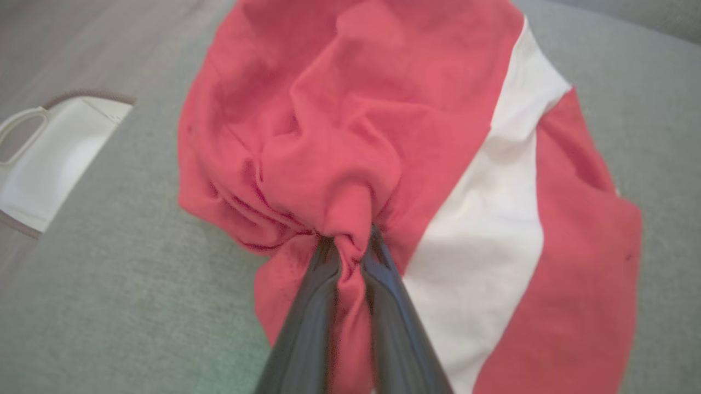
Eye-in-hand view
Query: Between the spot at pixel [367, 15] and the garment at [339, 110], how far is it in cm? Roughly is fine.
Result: 6
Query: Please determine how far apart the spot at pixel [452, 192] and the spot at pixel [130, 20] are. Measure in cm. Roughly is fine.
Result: 106
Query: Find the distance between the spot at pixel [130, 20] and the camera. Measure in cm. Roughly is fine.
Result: 72
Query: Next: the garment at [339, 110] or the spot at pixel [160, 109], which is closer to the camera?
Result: garment at [339, 110]
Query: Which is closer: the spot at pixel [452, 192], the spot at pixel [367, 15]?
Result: spot at pixel [452, 192]
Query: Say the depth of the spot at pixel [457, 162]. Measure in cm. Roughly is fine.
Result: 12
